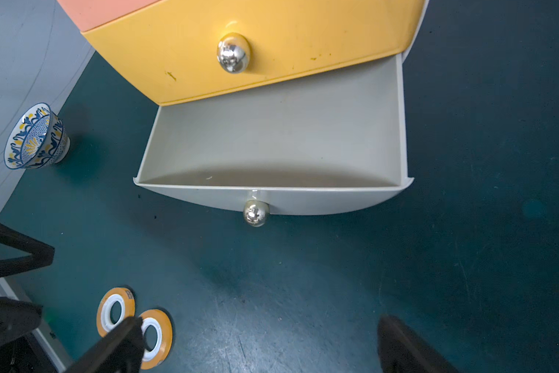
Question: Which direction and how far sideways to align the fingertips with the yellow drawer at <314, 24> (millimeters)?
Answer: 33 mm to the right

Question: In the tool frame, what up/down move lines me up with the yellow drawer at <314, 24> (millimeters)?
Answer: 107 mm up

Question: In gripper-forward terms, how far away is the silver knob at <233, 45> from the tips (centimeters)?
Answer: 12.4 cm

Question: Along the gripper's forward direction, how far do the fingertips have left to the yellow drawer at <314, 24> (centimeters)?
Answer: 11.8 cm

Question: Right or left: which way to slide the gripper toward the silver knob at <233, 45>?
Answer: left

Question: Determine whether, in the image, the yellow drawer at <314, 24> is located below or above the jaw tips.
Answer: above

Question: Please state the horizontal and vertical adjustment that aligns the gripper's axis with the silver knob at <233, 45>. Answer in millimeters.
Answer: 17 mm to the left, then 97 mm up

